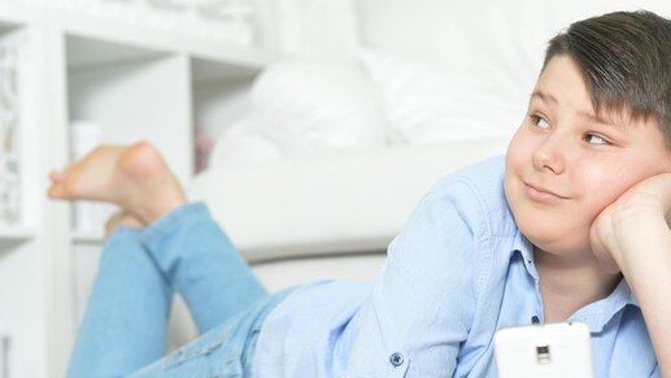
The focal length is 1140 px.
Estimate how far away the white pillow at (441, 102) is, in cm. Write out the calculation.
Edges: (359, 59), (525, 106)
Actual size ~ 29.6 cm
Size in the image = sqrt((525 - 359)**2 + (106 - 59)**2) = 173 px
Depth = focal length * actual size / size in the image = 1140 * 29.6 / 173 = 195.1 cm
